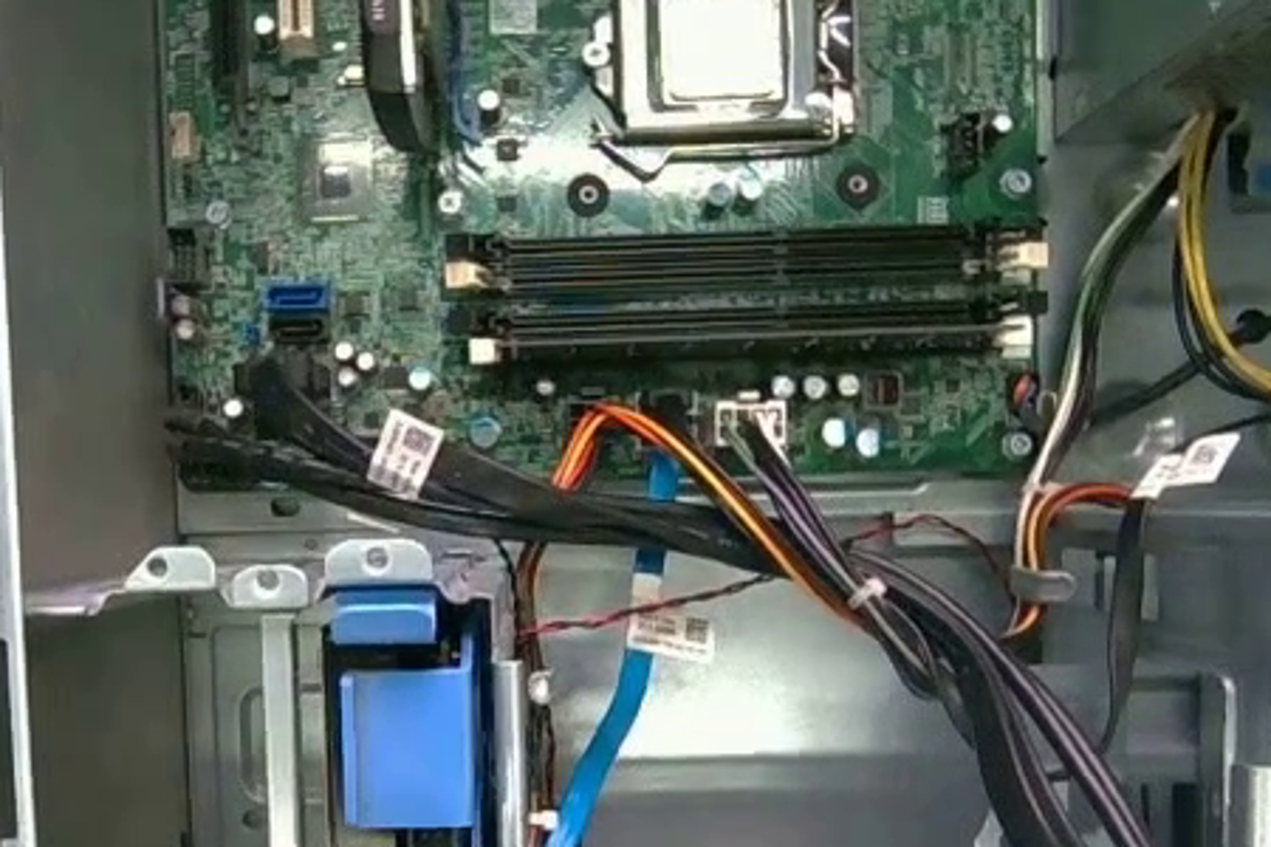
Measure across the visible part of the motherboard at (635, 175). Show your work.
True size: about 24.4 cm
Opposite edges: (168, 175), (1037, 175)
Size in pixels = 1037 - 168 = 869 px
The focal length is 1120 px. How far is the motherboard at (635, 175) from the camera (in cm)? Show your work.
Depth = focal length * true size / size in pixels = 1120 * 24.4 / 869 = 31.4 cm
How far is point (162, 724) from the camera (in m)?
0.315
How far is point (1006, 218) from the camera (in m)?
0.305
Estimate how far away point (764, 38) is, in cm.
30.6
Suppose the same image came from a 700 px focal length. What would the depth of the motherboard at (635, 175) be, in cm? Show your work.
Depth = focal length * true size / size in pixels = 700 * 24.4 / 869 = 19.7 cm
